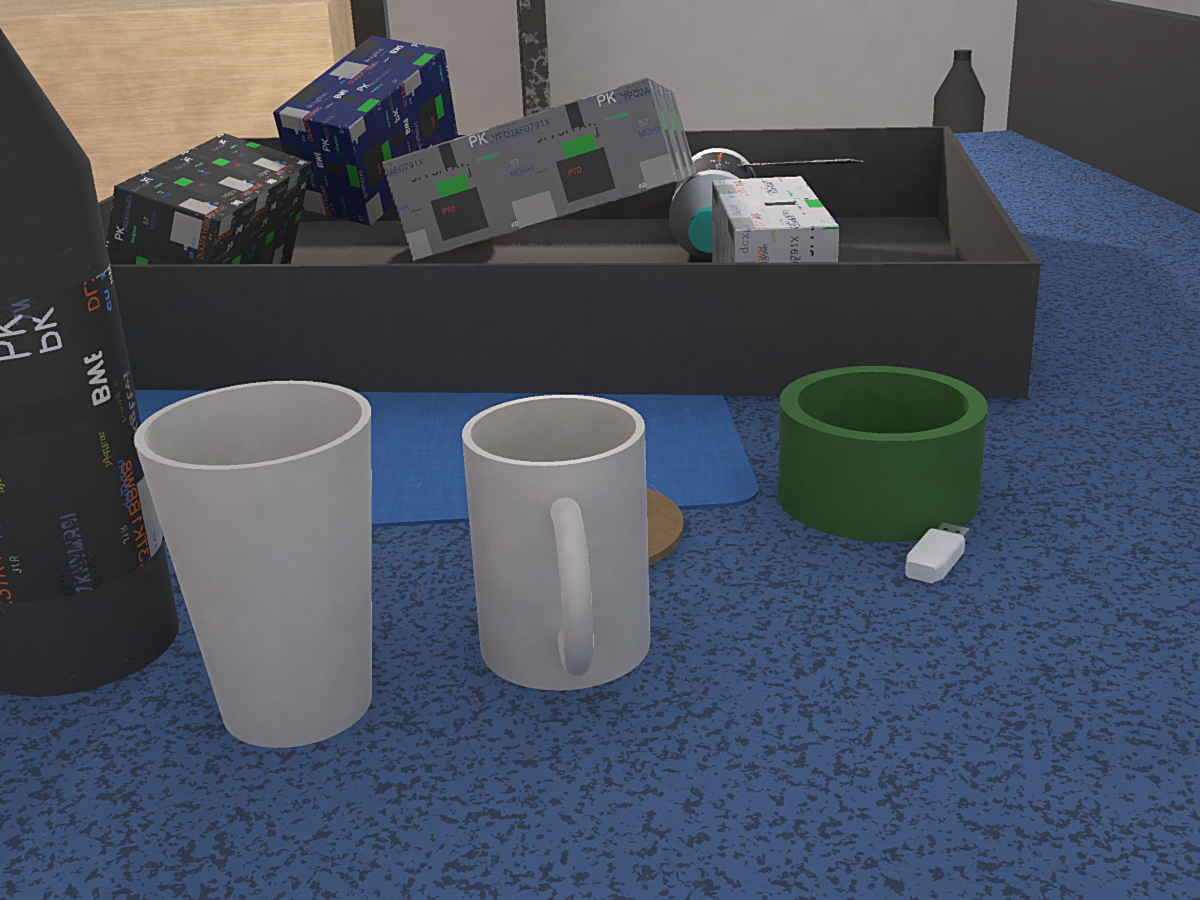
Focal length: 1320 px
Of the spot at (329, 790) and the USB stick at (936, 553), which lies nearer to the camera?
The spot at (329, 790) is closest.
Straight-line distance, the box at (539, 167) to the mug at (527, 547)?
Around 364 mm.
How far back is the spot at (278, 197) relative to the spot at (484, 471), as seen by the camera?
The spot at (278, 197) is 407 mm farther back.
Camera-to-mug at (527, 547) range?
Its depth is about 456 mm.
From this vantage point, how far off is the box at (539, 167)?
It's about 762 mm away.
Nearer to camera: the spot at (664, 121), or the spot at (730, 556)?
Pretty sure it's the spot at (730, 556).
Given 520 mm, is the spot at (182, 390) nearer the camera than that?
no
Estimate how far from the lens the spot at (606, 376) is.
Around 739 mm.
